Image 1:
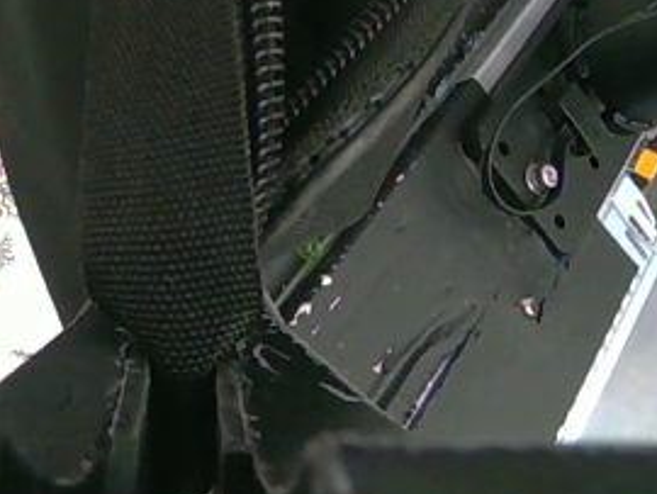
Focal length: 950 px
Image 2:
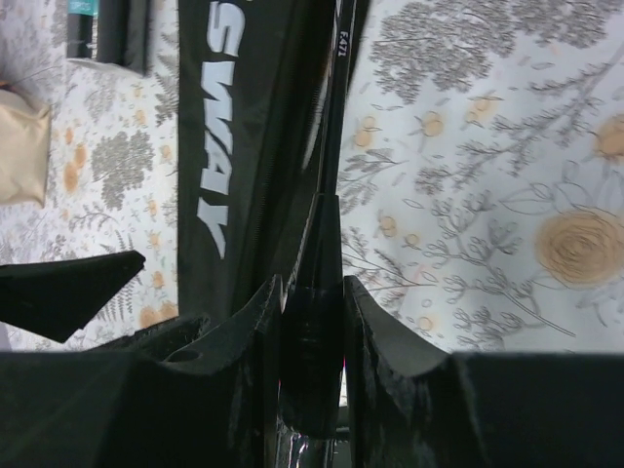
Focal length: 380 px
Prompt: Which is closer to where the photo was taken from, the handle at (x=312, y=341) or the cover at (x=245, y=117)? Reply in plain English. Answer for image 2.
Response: Between the handle at (x=312, y=341) and the cover at (x=245, y=117), the one that comes first in depth is the handle.

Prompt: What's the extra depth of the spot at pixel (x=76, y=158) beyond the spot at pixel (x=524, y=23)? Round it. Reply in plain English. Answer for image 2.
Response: The additional distance from the camera to the spot at pixel (x=76, y=158), beyond the spot at pixel (x=524, y=23), is 29 cm.

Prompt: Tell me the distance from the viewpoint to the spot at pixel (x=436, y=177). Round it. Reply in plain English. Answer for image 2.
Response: Measured from the camera, the spot at pixel (x=436, y=177) is 23 cm away.

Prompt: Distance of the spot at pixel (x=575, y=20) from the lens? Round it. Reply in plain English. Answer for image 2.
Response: Relative to the camera, the spot at pixel (x=575, y=20) sits at a depth of 19 cm.

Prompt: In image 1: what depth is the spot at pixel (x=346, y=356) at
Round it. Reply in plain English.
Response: The camera depth at the spot at pixel (x=346, y=356) is 34 cm.

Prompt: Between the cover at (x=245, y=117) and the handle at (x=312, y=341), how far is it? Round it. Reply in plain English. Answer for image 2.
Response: The Euclidean distance from the handle at (x=312, y=341) to the cover at (x=245, y=117) measures 21 cm.

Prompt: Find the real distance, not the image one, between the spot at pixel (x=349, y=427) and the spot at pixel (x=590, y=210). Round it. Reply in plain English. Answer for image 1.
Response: The distance separating the spot at pixel (x=349, y=427) and the spot at pixel (x=590, y=210) is roughly 36 cm.

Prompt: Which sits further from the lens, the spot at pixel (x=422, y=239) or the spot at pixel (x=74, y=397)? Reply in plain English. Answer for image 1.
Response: Seen from the camera, of the spot at pixel (x=74, y=397) and the spot at pixel (x=422, y=239) the further one is the spot at pixel (x=422, y=239).

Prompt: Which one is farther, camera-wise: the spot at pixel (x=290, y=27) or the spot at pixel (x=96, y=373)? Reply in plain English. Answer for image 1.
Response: Between the spot at pixel (x=290, y=27) and the spot at pixel (x=96, y=373), the greater distance from the camera belongs to the spot at pixel (x=290, y=27).

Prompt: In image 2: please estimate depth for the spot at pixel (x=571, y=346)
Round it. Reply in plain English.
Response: From the lens, the spot at pixel (x=571, y=346) is about 20 cm away.

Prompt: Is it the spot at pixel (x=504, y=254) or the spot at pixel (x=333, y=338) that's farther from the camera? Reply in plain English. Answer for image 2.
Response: Of the spot at pixel (x=504, y=254) and the spot at pixel (x=333, y=338), the more remote from the camera is the spot at pixel (x=504, y=254).

